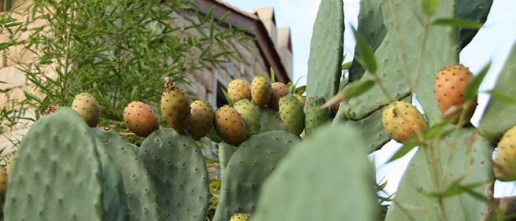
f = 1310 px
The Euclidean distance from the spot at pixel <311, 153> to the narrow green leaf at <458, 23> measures 1 foot.
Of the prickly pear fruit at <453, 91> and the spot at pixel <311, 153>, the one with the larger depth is the prickly pear fruit at <453, 91>.
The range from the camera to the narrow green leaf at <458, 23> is 5 feet.
